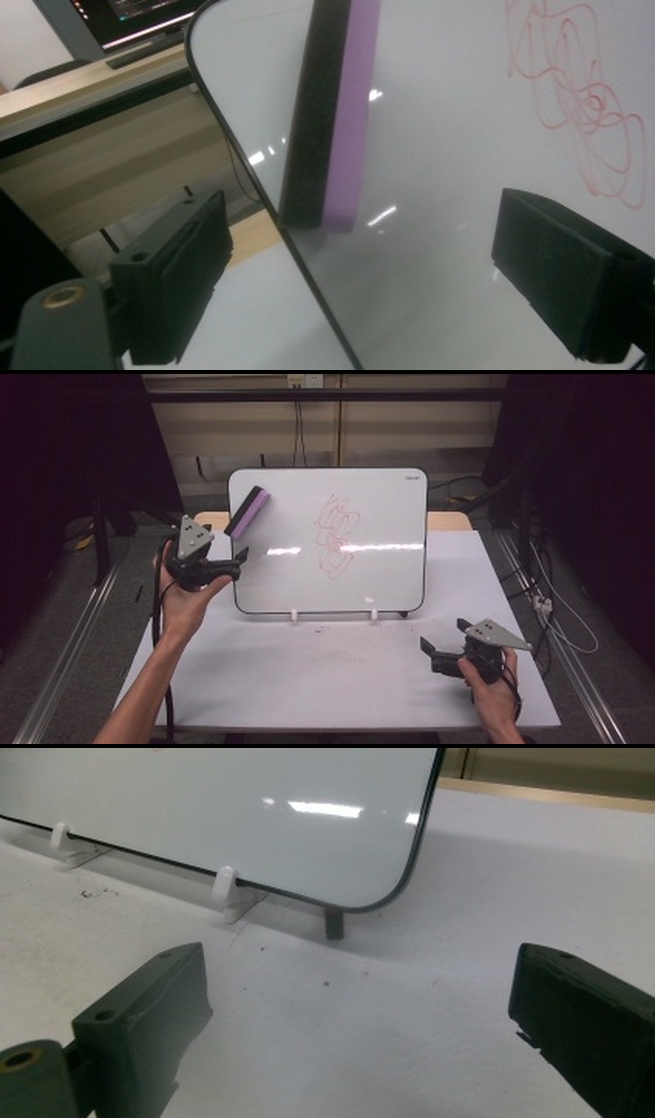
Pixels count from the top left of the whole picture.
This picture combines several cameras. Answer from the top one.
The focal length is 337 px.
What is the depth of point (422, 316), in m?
0.177
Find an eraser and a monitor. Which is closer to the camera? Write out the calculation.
Eraser: pixel (332, 116), depth ≈ 12.7 cm
Monitor: pixel (141, 17), depth ≈ 141.1 cm
Comparison: 12.7 < 141.1
Closer to the camera: eraser
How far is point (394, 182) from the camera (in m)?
0.185
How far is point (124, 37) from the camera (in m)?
1.417
